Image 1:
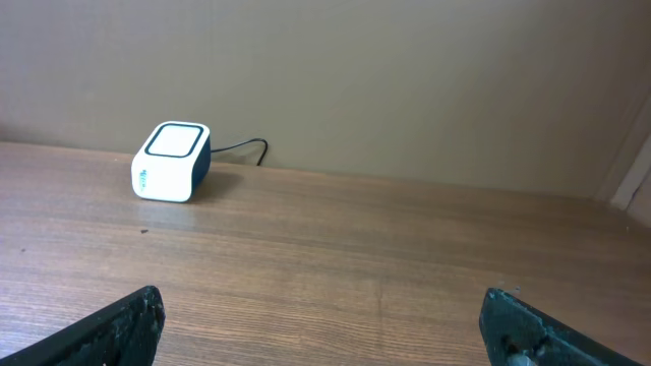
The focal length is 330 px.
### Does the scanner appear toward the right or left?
Left

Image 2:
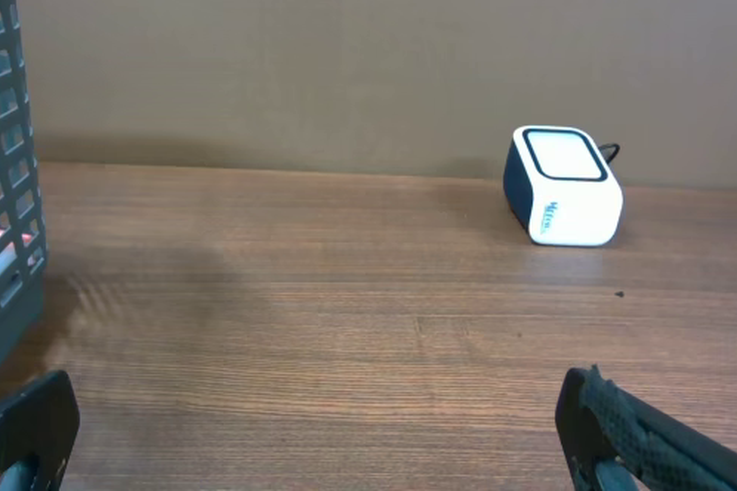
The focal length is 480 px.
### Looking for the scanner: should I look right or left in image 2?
Right

